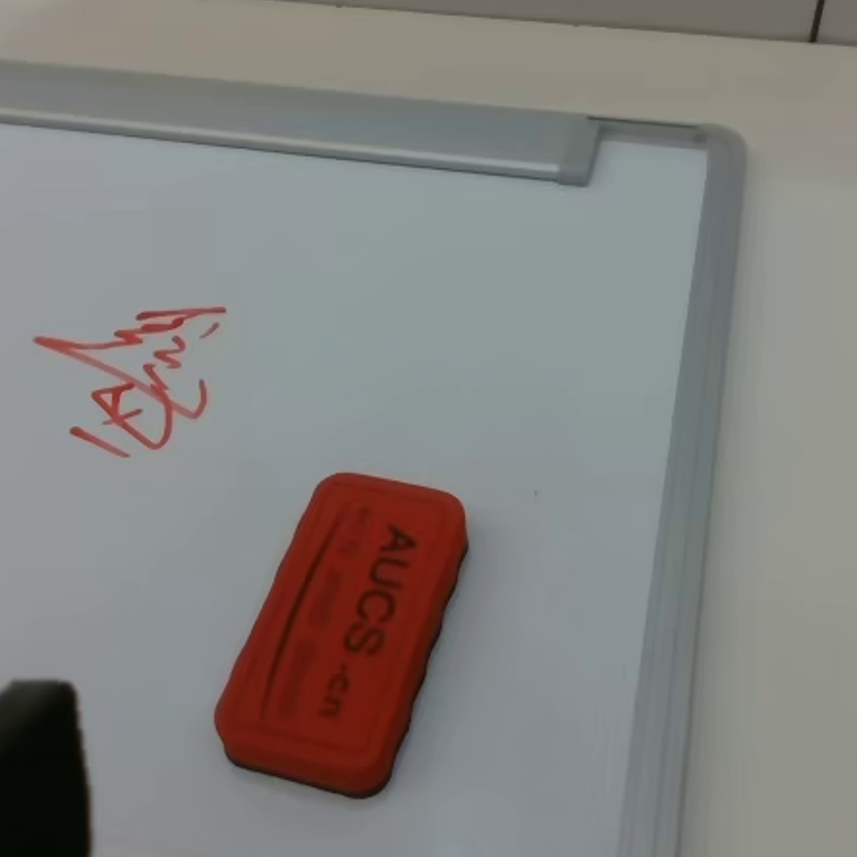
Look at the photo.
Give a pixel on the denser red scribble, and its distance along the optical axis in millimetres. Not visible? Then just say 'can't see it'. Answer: (134,417), 483mm
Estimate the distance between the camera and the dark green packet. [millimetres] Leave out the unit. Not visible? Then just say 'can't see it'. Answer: can't see it
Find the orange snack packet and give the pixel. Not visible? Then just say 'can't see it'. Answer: can't see it
